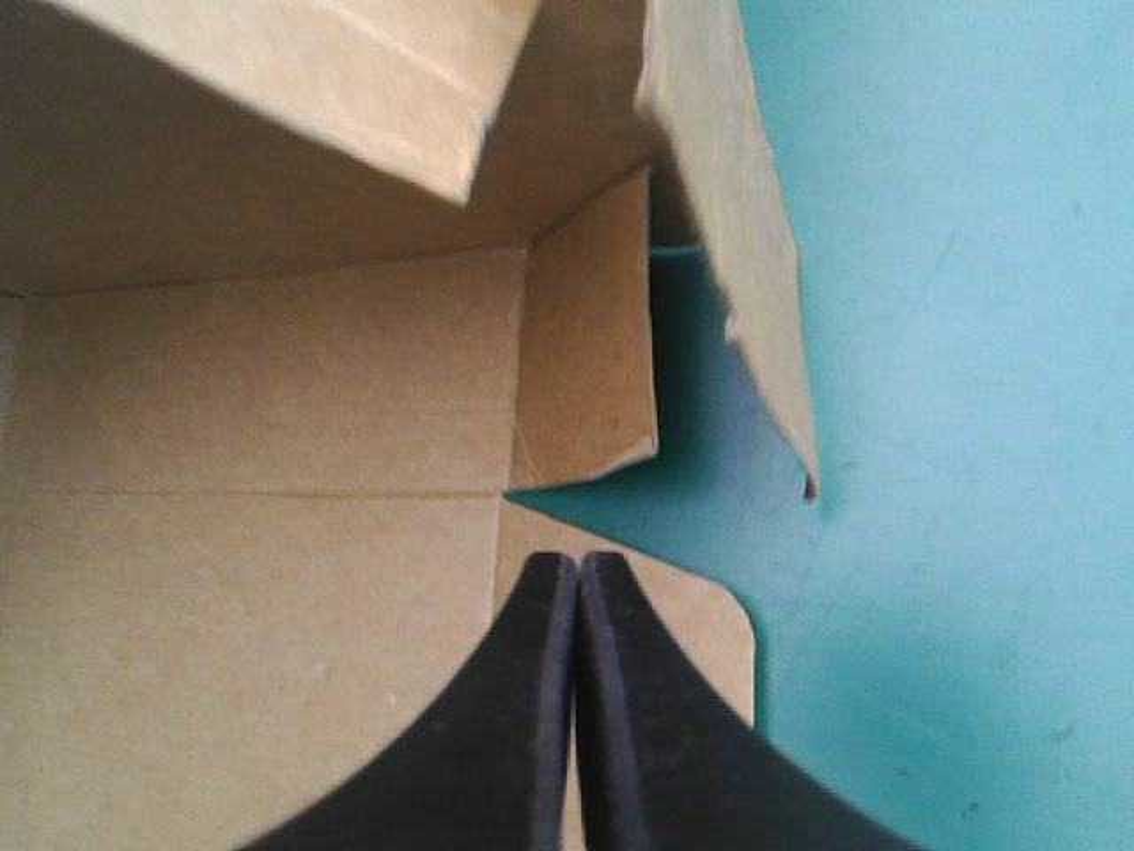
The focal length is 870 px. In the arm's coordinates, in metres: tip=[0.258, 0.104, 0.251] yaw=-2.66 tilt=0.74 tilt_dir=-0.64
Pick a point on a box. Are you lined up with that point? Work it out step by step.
Box: at (325, 243)
Spot straight below the gripper: (767, 637)
Error right in the image ≈ -0.158 m
Error up in the image ≈ 0.145 m
Image right, in the arm's axes = (cos(yaw), sin(yaw)) = (cos(-2.66), sin(-2.66)) = (-0.886, -0.463)
Image up, in the arm's axes = (-sin(yaw), cos(yaw)) = (0.463, -0.886)
Move = error right · image right + error up · image up = -0.158 · (-0.886, -0.463) + 0.145 · (0.463, -0.886) = (0.207, -0.055) m
Target = tip + move = (0.258, 0.104) + (0.207, -0.055) = (0.465, 0.049) m
Distance to move = √(0.207² + (-0.055)²) = 0.214 m
Lined up (within 0.02 m)? 0.214 ≥ 0.02, so no
